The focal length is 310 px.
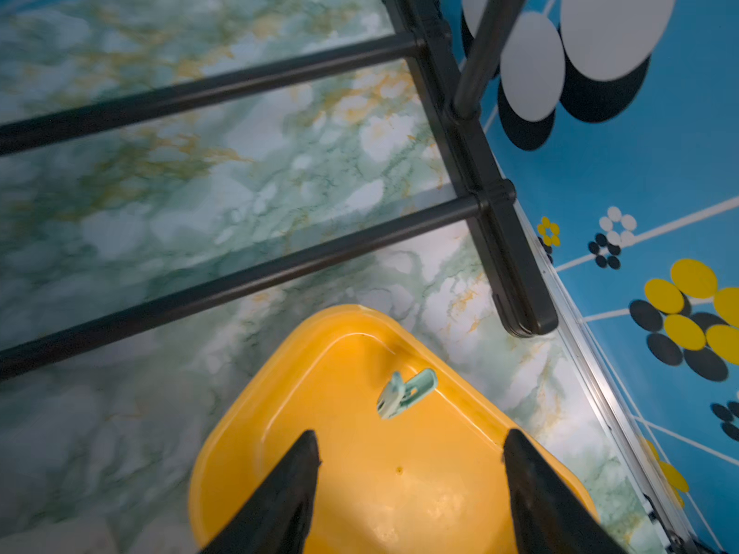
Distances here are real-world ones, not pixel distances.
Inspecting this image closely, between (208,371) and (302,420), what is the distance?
8.5 centimetres

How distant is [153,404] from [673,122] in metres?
0.407

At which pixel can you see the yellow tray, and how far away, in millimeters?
[403, 503], 247 millimeters

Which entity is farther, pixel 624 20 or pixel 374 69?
pixel 374 69

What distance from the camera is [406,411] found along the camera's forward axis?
256 millimetres

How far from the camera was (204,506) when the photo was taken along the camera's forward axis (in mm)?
192

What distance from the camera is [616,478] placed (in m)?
0.256

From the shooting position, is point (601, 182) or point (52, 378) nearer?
point (601, 182)

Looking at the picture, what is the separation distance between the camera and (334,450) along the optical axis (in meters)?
0.253

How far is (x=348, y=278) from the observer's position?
0.919 ft

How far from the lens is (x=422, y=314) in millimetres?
276

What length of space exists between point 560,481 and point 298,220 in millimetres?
261

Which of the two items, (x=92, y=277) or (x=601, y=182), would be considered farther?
(x=92, y=277)

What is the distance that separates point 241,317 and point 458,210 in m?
0.203

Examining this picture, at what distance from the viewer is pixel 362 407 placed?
257 millimetres

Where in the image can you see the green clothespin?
(406, 394)

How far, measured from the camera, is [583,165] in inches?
9.46

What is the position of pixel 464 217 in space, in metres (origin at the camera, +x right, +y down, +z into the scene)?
(0.085, -0.048, 0.262)

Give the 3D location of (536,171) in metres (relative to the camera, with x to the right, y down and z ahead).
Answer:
(0.166, -0.098, 0.288)
